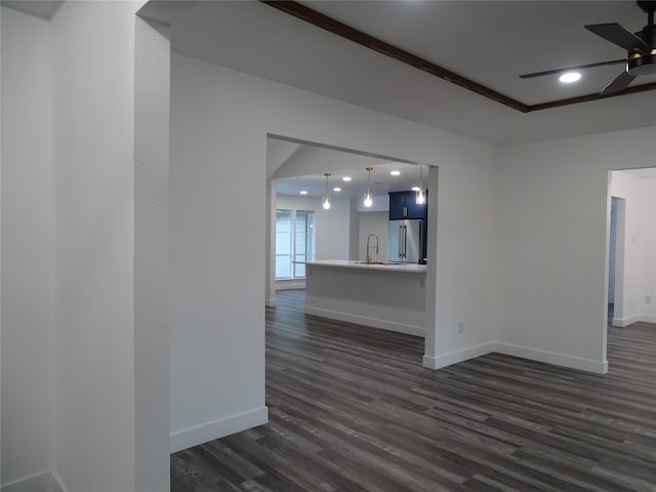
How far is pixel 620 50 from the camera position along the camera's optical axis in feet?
9.77

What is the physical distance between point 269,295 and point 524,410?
19.7ft

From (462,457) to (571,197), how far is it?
3338mm

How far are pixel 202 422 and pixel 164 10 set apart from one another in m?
2.48

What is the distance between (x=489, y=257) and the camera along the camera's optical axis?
5.46 metres

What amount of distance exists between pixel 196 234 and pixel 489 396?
114 inches

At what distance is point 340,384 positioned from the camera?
14.0 ft

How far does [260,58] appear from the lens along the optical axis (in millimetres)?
2936

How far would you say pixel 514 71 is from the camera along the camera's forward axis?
10.9 ft

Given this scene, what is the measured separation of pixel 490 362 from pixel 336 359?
174 centimetres

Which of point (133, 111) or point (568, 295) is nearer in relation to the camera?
point (133, 111)

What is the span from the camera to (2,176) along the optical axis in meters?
2.40

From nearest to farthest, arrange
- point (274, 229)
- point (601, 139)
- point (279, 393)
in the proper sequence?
1. point (279, 393)
2. point (601, 139)
3. point (274, 229)

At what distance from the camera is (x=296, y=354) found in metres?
5.32

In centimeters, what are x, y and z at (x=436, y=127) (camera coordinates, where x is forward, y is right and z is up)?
(468, 112, 122)

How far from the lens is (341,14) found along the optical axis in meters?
2.47

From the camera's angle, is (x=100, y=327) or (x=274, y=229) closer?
(x=100, y=327)

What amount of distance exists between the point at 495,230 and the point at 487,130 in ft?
4.30

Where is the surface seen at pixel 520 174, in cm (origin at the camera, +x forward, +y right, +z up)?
(535, 227, 84)

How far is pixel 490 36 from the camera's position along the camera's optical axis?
9.02 ft

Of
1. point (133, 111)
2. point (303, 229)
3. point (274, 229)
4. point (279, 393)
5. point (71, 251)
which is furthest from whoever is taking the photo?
point (303, 229)

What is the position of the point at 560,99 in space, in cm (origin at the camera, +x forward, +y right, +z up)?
(397, 204, 128)

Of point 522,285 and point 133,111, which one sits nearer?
point 133,111
